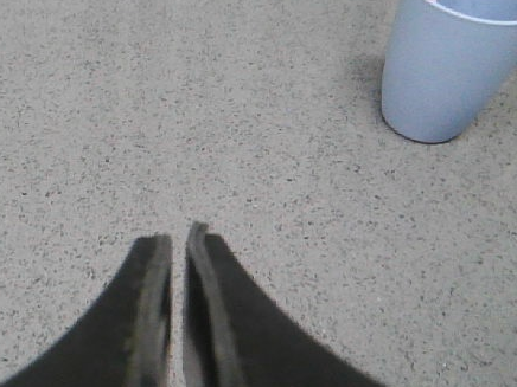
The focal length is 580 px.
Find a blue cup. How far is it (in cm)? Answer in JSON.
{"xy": [454, 46], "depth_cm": 32.2}
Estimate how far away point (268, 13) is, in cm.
49.7
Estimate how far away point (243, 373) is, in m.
0.069
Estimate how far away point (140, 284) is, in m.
0.096
